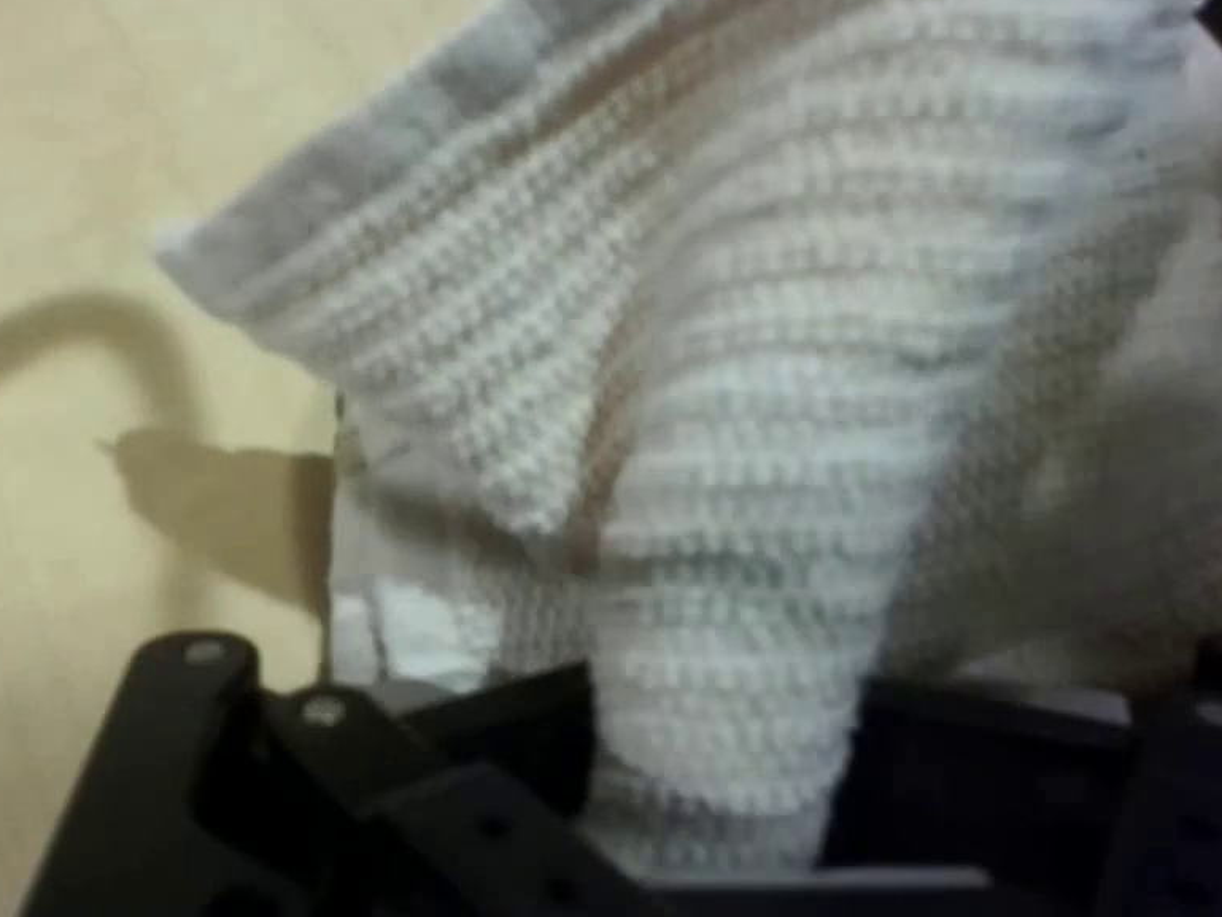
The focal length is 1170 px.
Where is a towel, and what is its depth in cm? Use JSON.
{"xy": [747, 274], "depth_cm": 12.0}
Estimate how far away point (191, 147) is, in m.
0.188
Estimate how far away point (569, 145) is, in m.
0.132
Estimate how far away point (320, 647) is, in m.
0.159
